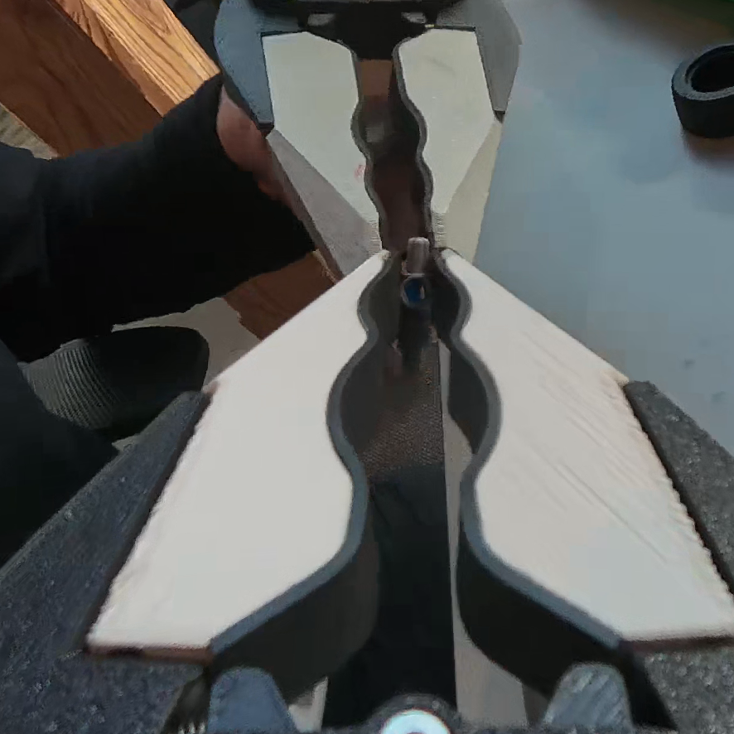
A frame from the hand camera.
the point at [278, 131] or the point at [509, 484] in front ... the point at [509, 484]
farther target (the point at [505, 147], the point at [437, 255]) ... the point at [505, 147]
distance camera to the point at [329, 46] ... 19.1 cm
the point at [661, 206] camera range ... 28.1 cm
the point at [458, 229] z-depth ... 15.9 cm
